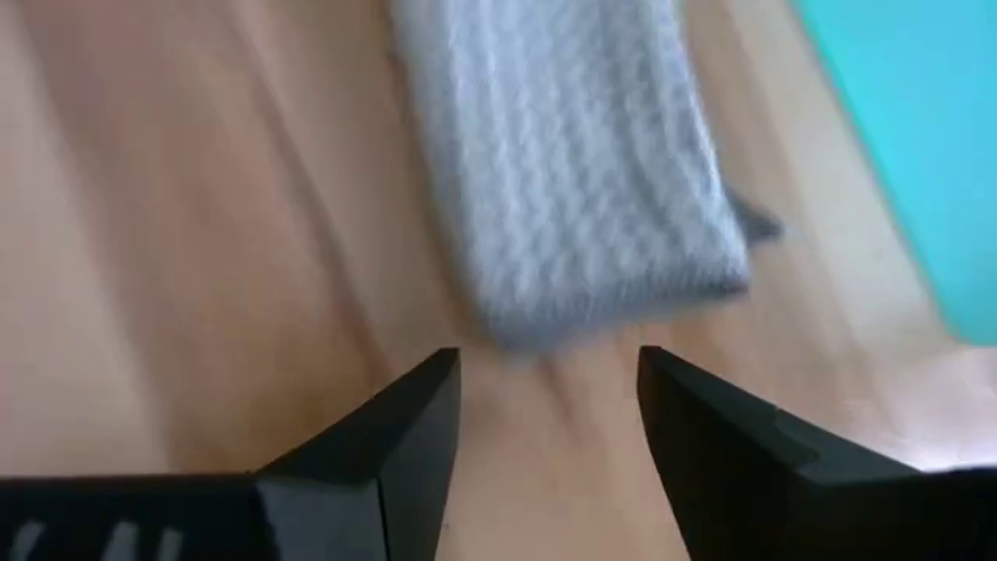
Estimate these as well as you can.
How far laterally do the gripper fingers have to travel to be aligned with the grey waffle-weave towel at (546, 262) (m)?
0.001 m left.

tcp to the grey waffle-weave towel along the approach axis, how far
I need it in m.
Around 0.019 m.

